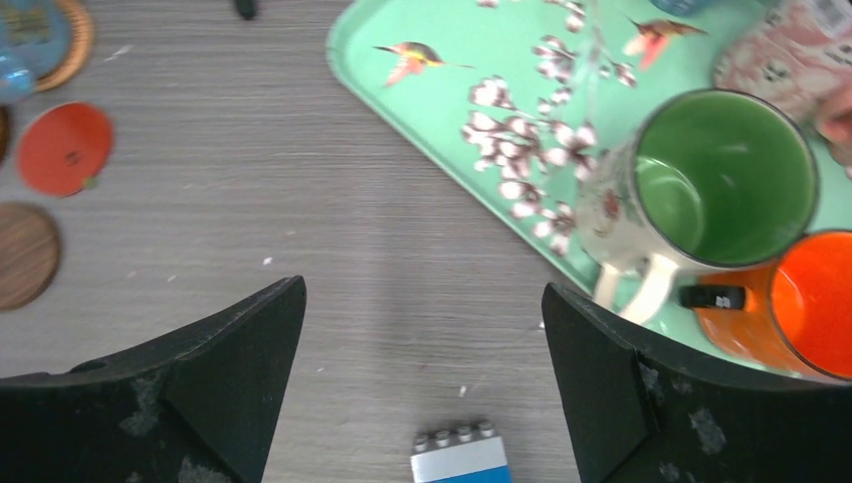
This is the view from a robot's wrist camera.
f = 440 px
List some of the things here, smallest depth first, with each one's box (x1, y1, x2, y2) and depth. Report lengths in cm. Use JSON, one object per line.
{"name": "patterned pink cup", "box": [714, 0, 852, 166], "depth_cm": 27.9}
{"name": "blue and white block", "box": [411, 422, 511, 483], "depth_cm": 29.3}
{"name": "green mug", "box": [576, 90, 819, 324], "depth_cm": 30.8}
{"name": "orange mug", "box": [679, 230, 852, 381], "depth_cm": 31.9}
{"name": "brown wooden coaster", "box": [0, 202, 61, 310], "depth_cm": 35.5}
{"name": "mint green tray", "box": [328, 0, 852, 370], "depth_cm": 37.2}
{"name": "red round coaster", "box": [16, 103, 114, 196], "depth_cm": 37.2}
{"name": "brown wooden coaster", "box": [0, 107, 12, 165], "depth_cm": 37.4}
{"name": "brown wooden coaster", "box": [36, 0, 94, 92], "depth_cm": 38.8}

